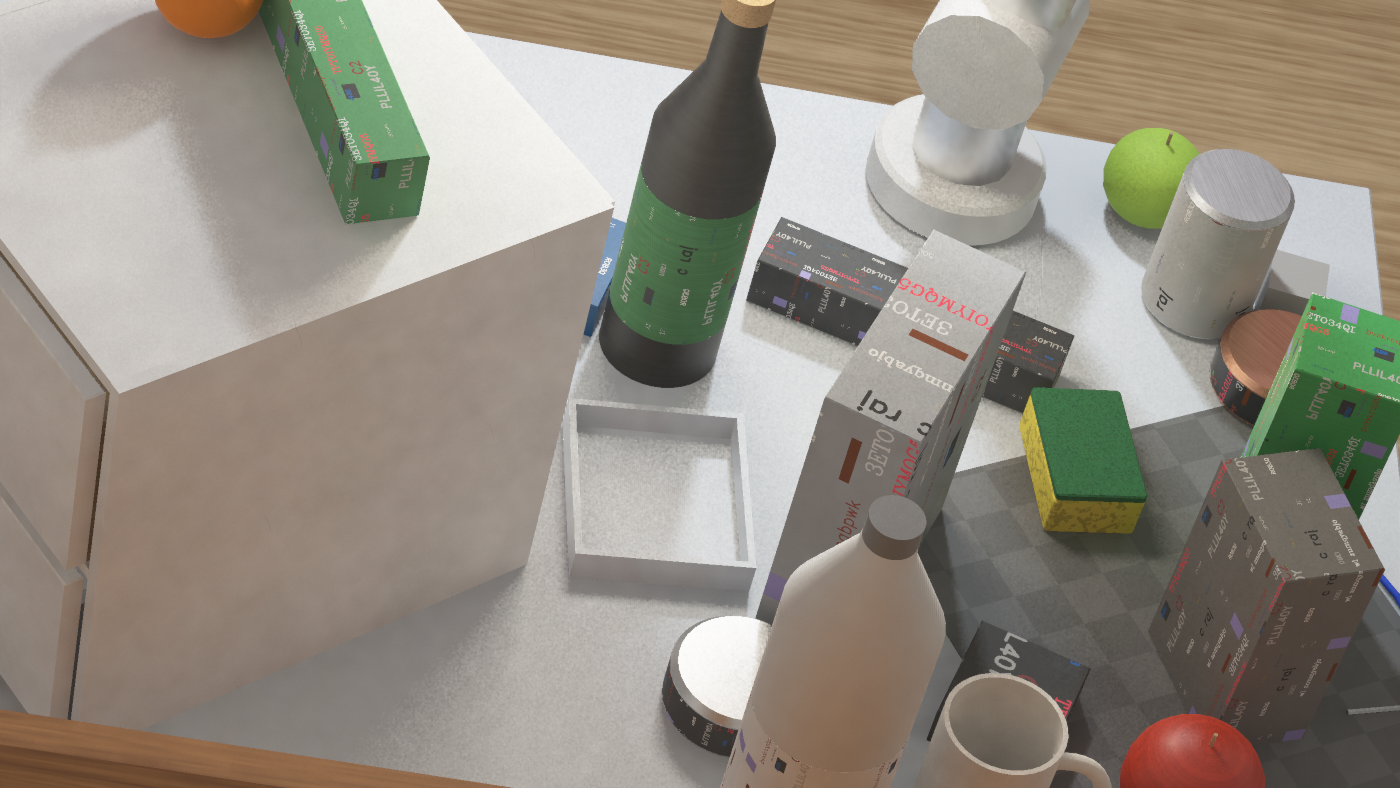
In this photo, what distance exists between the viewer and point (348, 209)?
2064mm

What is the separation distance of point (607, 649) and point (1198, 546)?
1.162 ft

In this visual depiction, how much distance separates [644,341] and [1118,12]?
185.7 cm

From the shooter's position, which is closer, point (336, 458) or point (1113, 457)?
point (336, 458)

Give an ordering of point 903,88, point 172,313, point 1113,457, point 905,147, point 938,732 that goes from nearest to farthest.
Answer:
point 172,313 → point 938,732 → point 1113,457 → point 905,147 → point 903,88

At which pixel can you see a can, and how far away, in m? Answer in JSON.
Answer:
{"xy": [1217, 242], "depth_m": 2.511}

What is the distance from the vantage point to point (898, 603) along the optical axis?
200.6 cm

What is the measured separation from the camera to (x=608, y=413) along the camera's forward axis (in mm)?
2409

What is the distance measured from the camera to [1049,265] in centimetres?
259.8

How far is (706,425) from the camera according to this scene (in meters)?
2.422

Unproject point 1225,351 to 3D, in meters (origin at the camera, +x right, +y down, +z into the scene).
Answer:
(0.338, -0.027, 2.526)

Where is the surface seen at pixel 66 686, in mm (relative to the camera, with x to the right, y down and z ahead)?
(-346, 160, 2144)

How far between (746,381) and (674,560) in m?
0.184

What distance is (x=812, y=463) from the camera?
221.5cm

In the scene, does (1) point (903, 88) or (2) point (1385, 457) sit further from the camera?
(1) point (903, 88)

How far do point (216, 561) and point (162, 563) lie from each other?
0.131 feet

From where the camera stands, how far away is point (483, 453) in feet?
7.271

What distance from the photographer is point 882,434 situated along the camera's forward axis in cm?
217.7

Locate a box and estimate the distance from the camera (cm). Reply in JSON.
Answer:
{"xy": [1266, 595], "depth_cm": 224.3}
